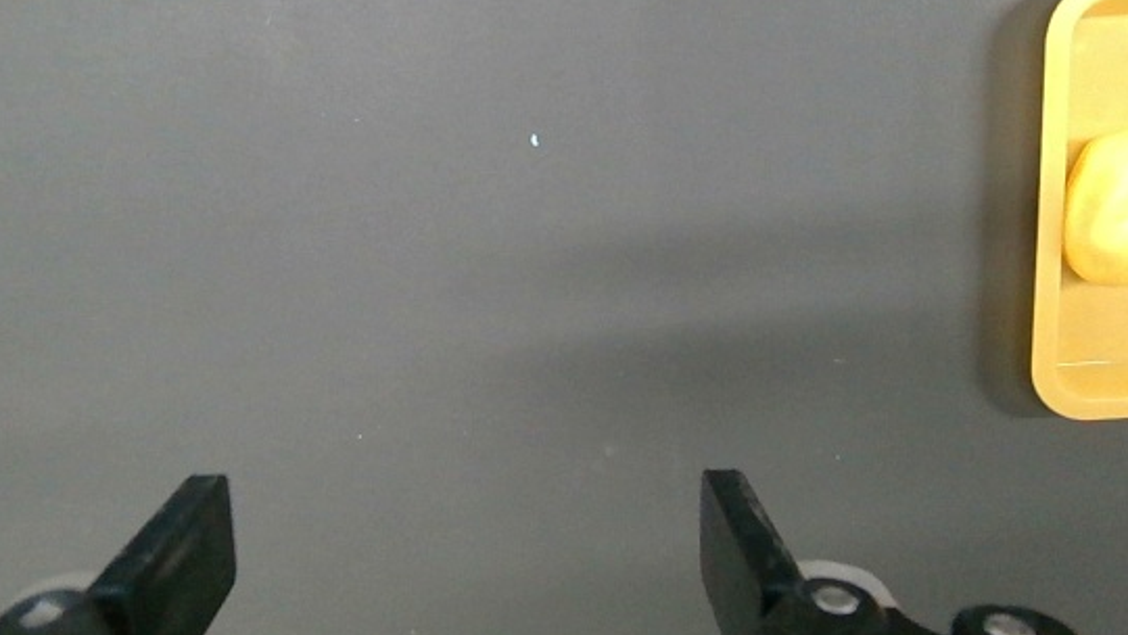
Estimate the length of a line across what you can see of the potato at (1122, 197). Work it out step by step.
Real size: about 8.6 cm
Opposite edges: (1122, 130), (1122, 283)
Size in pixels = 283 - 130 = 153 px
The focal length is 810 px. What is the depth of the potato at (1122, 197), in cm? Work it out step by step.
Depth = focal length * real size / size in pixels = 810 * 8.6 / 153 = 45.5 cm
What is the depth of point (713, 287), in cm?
50.0
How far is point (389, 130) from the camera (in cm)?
48.3
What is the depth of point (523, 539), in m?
0.532
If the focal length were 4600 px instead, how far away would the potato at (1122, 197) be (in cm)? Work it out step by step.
Depth = focal length * real size / size in pixels = 4600 * 8.6 / 153 = 258.6 cm
